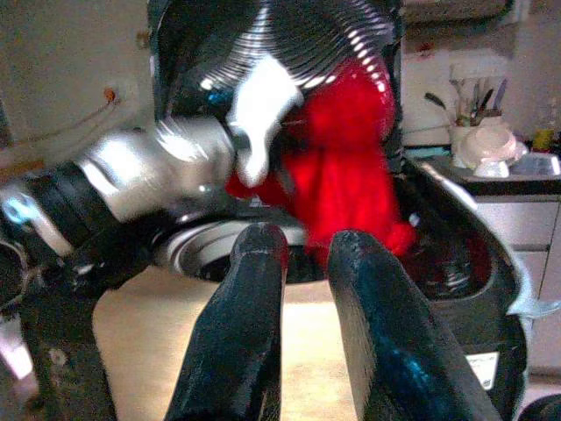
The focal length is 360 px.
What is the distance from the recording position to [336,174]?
0.44m

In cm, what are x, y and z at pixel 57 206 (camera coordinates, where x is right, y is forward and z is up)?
(-16.1, 25.5, -0.1)

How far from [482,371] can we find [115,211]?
377 mm

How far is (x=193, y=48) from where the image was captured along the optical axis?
0.65 meters

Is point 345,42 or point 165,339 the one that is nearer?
point 165,339

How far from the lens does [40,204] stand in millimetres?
250

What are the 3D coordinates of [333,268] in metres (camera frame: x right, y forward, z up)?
(0.014, 0.093, -0.017)

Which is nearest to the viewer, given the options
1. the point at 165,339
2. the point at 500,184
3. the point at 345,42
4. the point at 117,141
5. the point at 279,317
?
the point at 279,317

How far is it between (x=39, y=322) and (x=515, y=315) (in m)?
0.52

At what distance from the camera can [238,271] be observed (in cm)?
7.6

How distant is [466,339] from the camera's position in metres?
0.34

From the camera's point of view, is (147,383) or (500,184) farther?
(500,184)

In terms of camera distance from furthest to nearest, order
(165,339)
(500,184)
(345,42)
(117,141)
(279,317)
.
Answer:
(500,184) > (345,42) > (165,339) > (117,141) > (279,317)

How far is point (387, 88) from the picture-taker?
2.061 ft

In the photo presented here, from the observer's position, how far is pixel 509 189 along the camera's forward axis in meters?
0.89

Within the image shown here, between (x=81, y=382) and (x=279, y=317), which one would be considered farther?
(x=81, y=382)

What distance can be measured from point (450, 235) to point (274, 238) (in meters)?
0.42

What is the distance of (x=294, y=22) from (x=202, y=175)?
0.42 meters

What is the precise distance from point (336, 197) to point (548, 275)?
0.81 m

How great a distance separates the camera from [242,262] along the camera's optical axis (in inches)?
3.11

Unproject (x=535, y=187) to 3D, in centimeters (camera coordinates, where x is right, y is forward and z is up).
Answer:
(63.9, 88.1, 4.4)

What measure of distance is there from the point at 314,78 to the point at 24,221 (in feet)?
1.67

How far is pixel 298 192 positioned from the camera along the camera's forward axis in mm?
441
